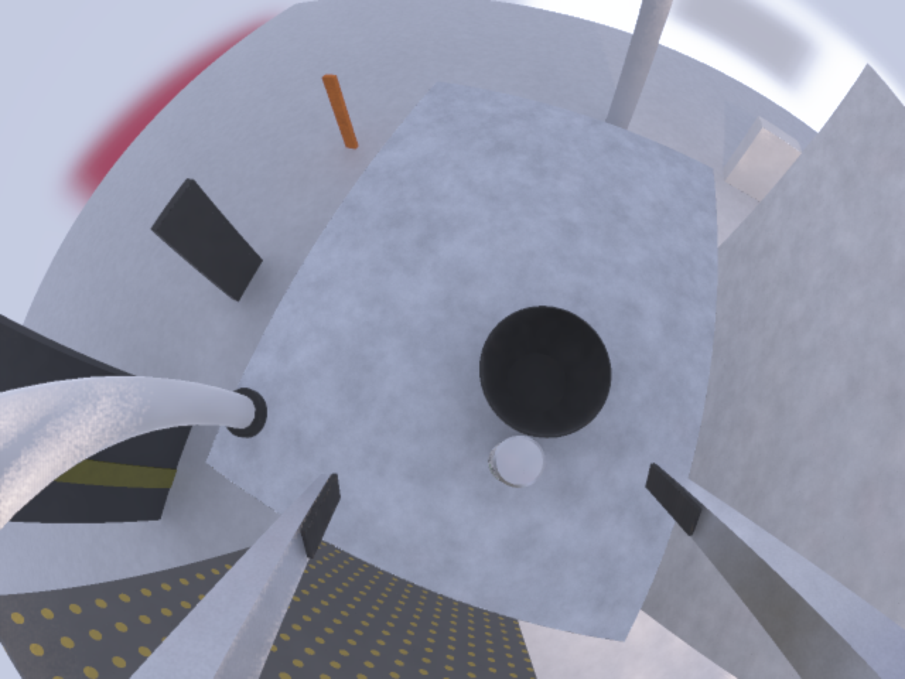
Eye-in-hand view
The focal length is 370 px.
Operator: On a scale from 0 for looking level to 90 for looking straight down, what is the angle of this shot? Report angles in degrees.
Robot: 71
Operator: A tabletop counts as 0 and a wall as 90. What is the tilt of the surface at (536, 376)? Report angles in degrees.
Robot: 0
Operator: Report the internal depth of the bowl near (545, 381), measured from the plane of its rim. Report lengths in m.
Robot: 0.08
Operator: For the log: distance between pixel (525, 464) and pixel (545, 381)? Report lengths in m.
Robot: 0.18
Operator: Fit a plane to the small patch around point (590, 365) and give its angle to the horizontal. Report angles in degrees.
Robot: 62
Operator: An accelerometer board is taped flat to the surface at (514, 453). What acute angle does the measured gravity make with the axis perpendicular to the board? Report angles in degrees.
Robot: 0
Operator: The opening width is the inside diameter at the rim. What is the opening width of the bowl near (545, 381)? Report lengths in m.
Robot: 0.19
